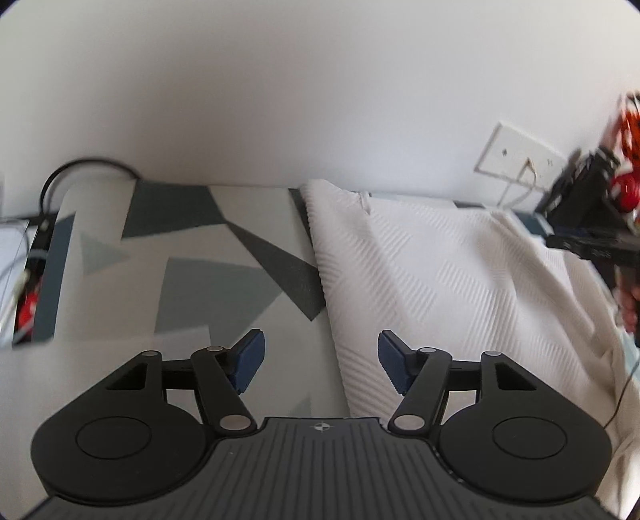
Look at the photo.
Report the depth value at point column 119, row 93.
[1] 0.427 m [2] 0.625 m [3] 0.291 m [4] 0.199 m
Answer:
[4]
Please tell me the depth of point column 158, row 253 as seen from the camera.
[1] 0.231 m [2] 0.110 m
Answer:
[1]
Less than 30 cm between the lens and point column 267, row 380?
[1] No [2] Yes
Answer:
[2]
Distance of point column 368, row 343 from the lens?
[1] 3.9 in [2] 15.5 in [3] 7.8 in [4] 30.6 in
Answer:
[3]
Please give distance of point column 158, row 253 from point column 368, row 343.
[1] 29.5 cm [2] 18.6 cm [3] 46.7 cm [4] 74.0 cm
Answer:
[2]
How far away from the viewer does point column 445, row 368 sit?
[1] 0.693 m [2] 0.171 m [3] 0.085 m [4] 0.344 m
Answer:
[3]
